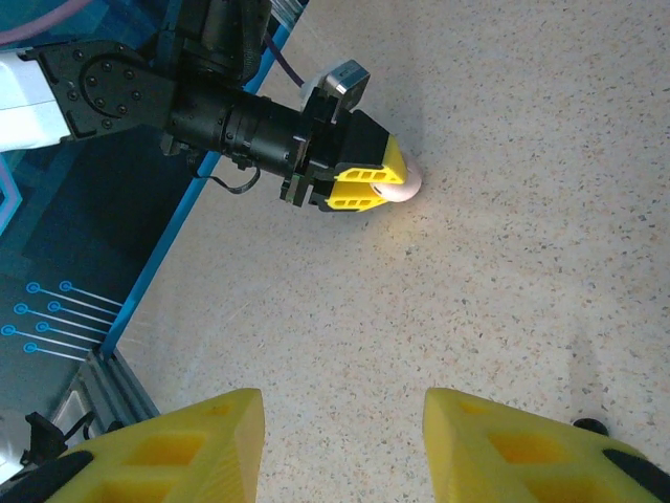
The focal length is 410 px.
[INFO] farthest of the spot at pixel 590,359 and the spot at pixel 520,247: the spot at pixel 520,247
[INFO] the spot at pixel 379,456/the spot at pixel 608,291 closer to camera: the spot at pixel 608,291
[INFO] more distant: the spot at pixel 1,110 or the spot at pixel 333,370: the spot at pixel 333,370
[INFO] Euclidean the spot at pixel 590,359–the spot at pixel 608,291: 1.7 inches
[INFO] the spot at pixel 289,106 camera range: 24.6 inches
